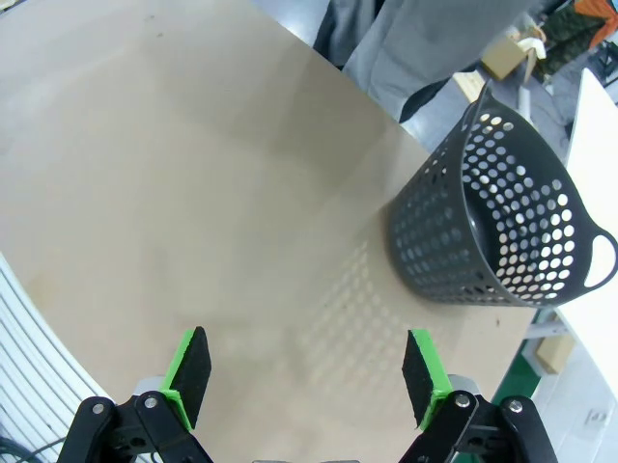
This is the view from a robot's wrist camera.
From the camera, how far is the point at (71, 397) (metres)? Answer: 0.439 metres
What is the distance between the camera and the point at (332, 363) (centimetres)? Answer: 43.2 centimetres
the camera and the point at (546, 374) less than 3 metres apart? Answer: yes
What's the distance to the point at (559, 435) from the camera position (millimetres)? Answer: 1081 millimetres
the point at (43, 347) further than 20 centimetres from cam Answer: yes
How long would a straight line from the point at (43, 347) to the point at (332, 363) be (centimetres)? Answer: 47.3 centimetres
